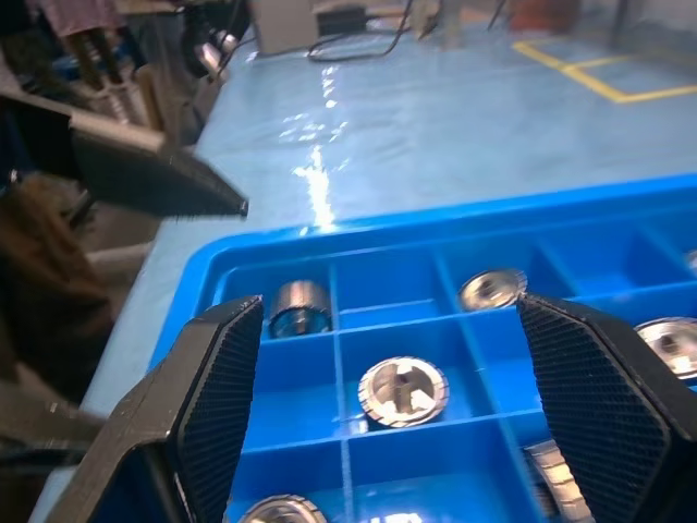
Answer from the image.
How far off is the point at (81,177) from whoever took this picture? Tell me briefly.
13.4 centimetres or so.
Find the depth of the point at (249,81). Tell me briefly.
73.2 centimetres from the camera.
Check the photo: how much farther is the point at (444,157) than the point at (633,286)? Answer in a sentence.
My estimate is 19.1 centimetres.
